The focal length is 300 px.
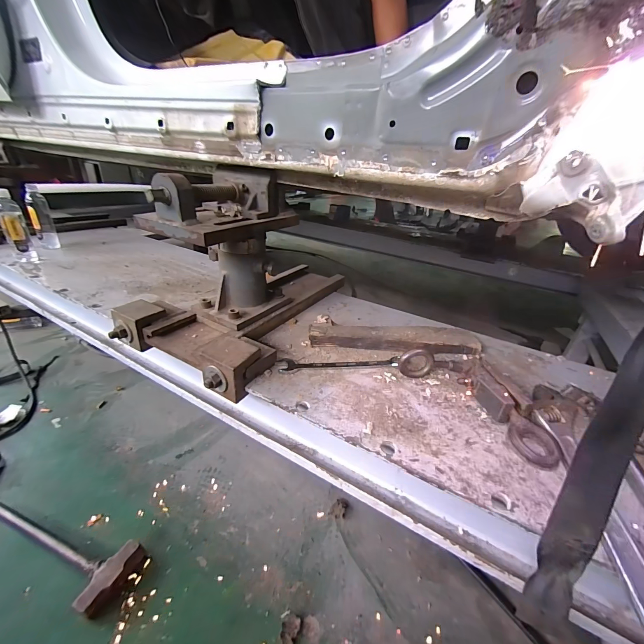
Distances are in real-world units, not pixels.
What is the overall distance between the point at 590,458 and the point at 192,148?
30.80 inches

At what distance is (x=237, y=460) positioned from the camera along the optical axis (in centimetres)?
100.5

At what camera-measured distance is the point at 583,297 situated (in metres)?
1.40

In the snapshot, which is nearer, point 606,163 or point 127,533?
point 606,163

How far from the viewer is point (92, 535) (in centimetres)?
81.8

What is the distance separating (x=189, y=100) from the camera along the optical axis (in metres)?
0.55

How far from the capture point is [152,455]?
1044 millimetres

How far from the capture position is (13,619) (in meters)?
0.66

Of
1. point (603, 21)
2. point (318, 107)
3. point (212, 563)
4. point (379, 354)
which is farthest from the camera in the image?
point (212, 563)

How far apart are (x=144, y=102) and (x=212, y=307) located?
42.1 cm

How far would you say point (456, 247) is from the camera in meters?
1.99

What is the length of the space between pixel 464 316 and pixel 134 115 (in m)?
2.28

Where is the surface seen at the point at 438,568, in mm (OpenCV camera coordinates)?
(311, 656, 805)

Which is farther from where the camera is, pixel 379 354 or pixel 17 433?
pixel 17 433

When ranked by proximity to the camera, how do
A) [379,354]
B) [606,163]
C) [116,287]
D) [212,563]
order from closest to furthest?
[606,163], [379,354], [212,563], [116,287]

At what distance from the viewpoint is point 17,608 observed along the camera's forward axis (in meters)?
0.67

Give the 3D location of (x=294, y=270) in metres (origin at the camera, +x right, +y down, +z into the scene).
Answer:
(-0.094, -0.177, 1.038)

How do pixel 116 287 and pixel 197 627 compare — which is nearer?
pixel 197 627

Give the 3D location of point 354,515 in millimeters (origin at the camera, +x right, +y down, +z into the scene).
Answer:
(94, 562, 880)

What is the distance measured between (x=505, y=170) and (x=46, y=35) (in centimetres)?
104.1

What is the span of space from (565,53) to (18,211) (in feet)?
4.65

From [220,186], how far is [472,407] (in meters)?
0.61

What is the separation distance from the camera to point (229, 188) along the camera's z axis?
1.900ft
